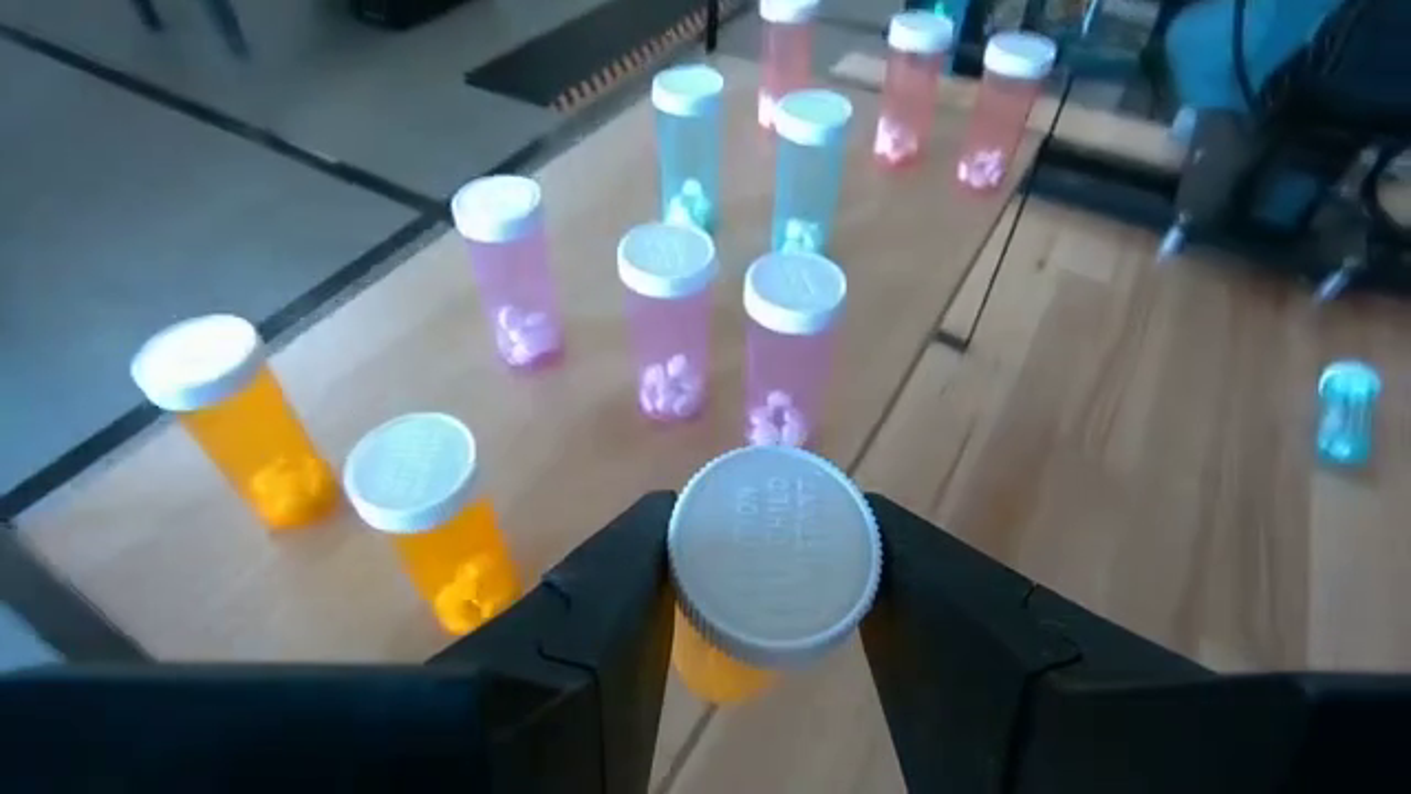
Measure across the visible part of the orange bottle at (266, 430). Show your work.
Actual size ≈ 6.3 cm
Opposite edges: (168, 327), (335, 504)
Size in pixels = √((335 − 168)² + (504 − 327)²) = 243 px
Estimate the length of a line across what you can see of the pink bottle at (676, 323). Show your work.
Actual size ≈ 2.3 cm
Opposite edges: (629, 323), (708, 323)
Size in pixels = 708 − 629 = 79 px
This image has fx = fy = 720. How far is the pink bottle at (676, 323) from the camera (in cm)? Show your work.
Distance = focal length × actual size / size in pixels = 720 × 2.3 / 79 = 21.0 cm
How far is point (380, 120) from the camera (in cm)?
244.7
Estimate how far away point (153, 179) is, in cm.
217.5
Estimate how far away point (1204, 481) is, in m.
0.40
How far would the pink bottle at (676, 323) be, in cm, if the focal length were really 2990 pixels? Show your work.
Distance = focal length × actual size / size in pixels = 2990 × 2.3 / 79 = 87.1 cm
